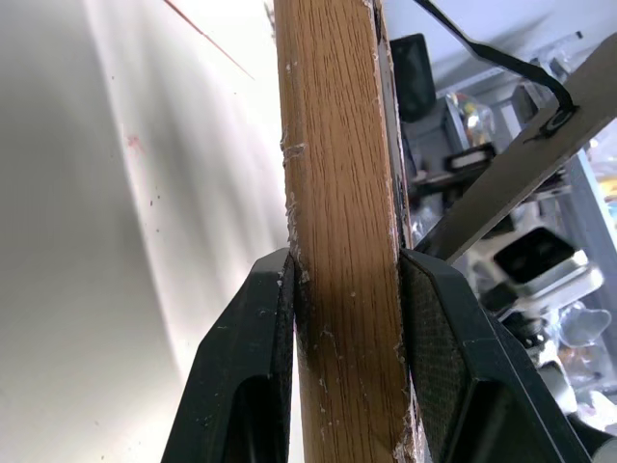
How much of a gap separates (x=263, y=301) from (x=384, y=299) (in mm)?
28

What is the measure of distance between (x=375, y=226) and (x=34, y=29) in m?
0.172

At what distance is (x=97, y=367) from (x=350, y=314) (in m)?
0.106

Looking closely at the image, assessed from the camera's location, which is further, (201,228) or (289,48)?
(201,228)

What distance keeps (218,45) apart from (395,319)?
0.348 m

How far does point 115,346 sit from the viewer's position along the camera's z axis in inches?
5.85

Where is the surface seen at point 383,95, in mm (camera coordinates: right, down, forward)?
(18, -34, 94)

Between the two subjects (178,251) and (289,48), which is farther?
(178,251)

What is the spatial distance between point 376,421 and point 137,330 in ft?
0.389

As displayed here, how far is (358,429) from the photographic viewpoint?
0.083 metres

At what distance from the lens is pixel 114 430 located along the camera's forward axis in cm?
13.6

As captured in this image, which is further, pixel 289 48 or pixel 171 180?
pixel 171 180

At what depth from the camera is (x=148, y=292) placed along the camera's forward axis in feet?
0.575

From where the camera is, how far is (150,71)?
0.232 m

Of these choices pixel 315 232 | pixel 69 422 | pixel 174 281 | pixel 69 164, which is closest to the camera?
pixel 315 232

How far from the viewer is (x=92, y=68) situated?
18.5 cm

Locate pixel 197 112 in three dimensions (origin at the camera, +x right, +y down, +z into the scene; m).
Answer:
(-0.080, -0.087, 0.274)

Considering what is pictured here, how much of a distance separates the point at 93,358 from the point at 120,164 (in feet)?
0.303

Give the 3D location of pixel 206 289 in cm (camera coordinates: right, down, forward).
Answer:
(-5.8, 3.3, 21.9)

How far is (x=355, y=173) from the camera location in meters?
0.090

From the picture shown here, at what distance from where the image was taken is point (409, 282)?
0.086 metres

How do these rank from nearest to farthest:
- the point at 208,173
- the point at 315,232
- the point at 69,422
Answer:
the point at 315,232 < the point at 69,422 < the point at 208,173

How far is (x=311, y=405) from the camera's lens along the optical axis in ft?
0.283
